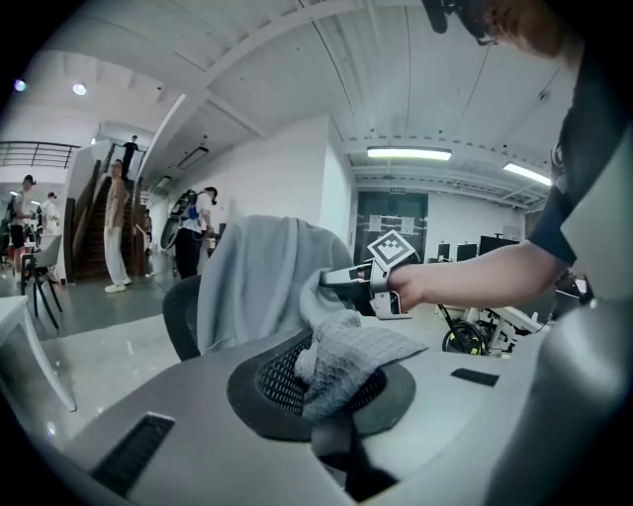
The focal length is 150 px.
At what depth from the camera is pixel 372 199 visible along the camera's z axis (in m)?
3.972

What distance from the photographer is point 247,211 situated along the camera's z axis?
86.11 inches

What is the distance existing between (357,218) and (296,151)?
9.242ft

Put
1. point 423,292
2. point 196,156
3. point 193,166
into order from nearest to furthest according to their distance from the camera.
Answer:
point 423,292
point 196,156
point 193,166

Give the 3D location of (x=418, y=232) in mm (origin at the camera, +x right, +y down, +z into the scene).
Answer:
(2757, -585, 3522)

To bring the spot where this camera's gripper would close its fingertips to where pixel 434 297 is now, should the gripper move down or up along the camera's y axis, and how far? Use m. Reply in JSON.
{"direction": "down", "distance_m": 0.024}

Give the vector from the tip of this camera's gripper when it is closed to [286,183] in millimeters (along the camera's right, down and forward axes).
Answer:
(-403, -1013, 1768)

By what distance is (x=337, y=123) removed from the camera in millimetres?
1787

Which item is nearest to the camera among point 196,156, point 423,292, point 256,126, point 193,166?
point 423,292

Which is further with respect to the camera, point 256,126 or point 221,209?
point 221,209

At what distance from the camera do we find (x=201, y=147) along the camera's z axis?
1.846 meters

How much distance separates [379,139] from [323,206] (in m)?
1.636

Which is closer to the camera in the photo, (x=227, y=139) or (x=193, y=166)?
(x=227, y=139)

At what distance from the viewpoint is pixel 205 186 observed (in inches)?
108.61

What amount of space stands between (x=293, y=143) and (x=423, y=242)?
149.96 inches

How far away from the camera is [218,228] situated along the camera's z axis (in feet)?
8.339

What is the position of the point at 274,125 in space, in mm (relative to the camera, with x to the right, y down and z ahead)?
(-651, -2050, 1880)

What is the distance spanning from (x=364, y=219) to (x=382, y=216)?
0.506 m

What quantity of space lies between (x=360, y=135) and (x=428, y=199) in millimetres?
2655

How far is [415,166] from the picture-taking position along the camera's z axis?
241.7 centimetres

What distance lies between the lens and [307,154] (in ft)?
5.716

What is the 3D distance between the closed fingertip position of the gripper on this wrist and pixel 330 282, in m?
0.200

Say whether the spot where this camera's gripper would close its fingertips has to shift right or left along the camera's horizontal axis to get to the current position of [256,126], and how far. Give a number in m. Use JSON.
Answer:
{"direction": "left", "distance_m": 0.874}

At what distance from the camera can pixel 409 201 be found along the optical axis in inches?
140.06

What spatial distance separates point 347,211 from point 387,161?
1402mm

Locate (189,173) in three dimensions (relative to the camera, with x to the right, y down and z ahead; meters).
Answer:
(-3.620, -2.334, 3.215)

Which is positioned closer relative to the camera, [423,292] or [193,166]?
[423,292]
